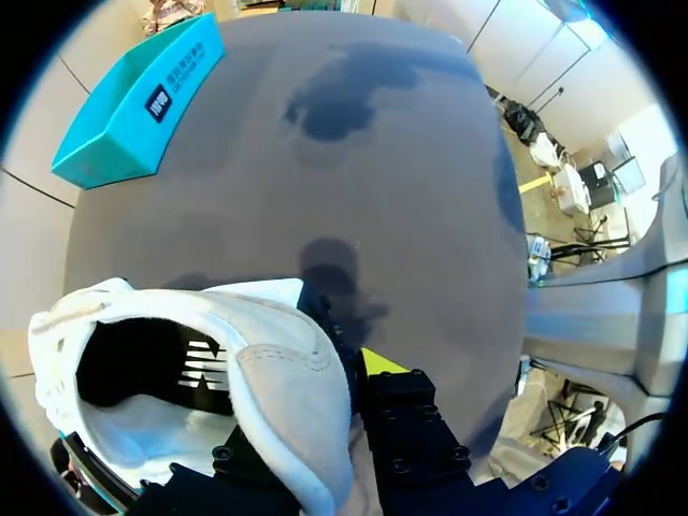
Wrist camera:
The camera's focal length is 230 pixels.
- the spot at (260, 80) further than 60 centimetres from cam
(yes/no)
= no
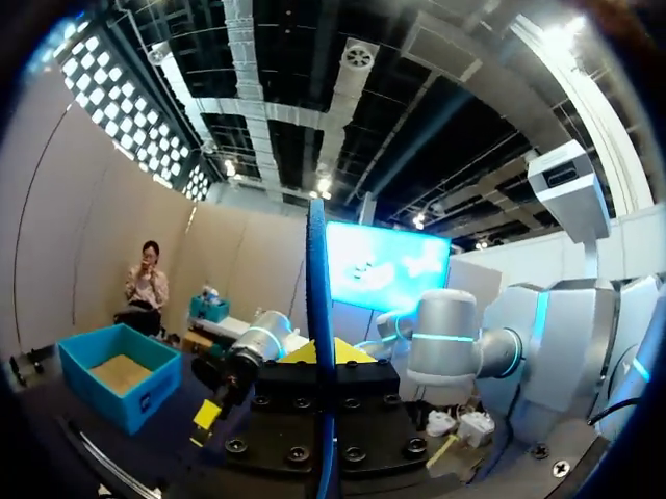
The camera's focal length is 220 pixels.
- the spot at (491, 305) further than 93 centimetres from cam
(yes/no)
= no
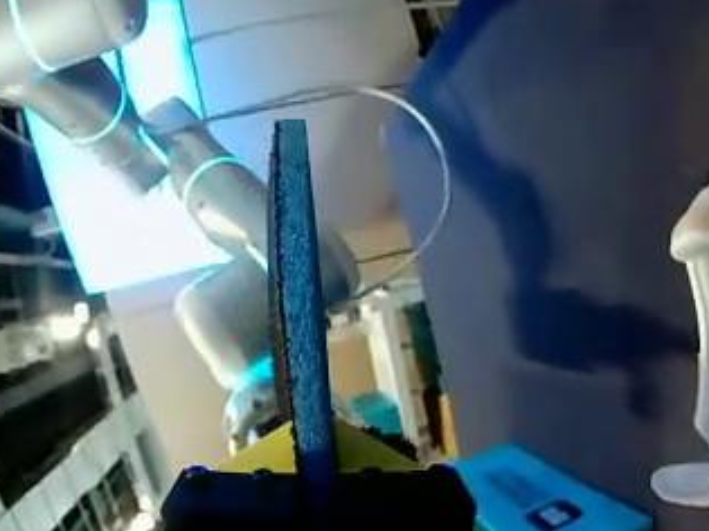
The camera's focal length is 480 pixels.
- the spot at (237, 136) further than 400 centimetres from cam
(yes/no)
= no
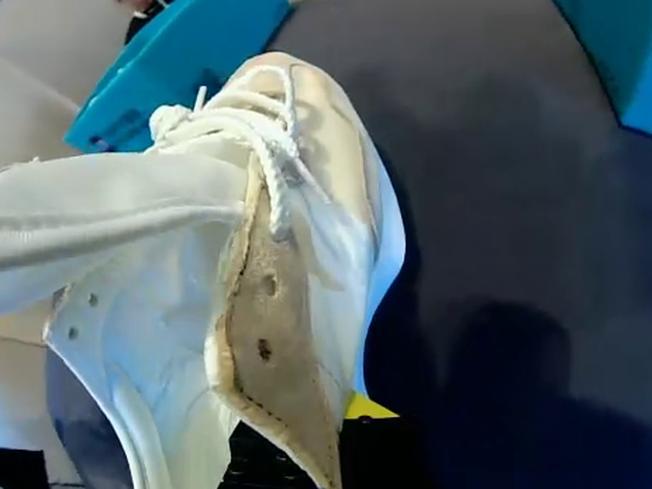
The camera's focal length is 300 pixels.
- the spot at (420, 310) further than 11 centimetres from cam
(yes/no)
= yes
